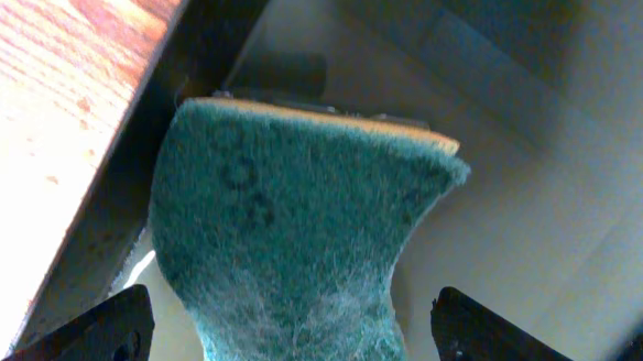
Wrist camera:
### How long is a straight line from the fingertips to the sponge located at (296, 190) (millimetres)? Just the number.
35

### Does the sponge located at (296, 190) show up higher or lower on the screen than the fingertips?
higher

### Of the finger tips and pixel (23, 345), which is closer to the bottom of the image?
pixel (23, 345)

